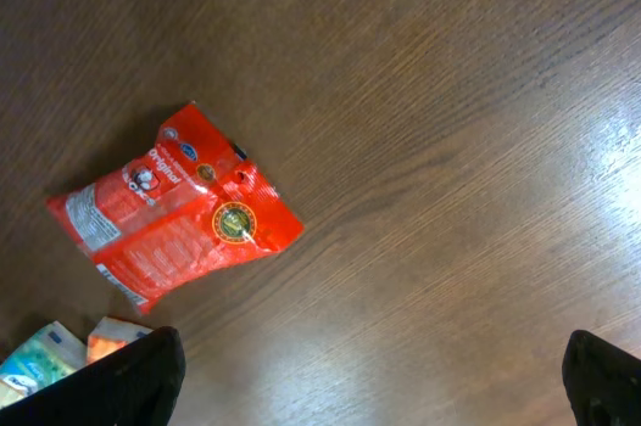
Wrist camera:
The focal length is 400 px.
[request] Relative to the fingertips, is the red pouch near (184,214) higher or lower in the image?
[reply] Higher
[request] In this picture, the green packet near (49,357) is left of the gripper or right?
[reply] Left
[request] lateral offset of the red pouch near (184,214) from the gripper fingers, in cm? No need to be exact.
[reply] Left by 12 cm
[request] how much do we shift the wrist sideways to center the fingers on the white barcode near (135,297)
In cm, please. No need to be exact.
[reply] Left by 18 cm
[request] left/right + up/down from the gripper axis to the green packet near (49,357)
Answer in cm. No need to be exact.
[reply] Left by 28 cm / down by 19 cm
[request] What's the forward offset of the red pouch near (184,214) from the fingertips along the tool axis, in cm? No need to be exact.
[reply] 16 cm
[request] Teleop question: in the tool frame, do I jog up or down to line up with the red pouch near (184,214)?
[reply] Down
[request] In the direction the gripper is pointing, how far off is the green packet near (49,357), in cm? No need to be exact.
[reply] 18 cm
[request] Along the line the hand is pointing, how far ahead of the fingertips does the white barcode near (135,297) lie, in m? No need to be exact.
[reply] 0.16 m
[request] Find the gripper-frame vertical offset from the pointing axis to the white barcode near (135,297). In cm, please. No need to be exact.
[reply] Down by 11 cm
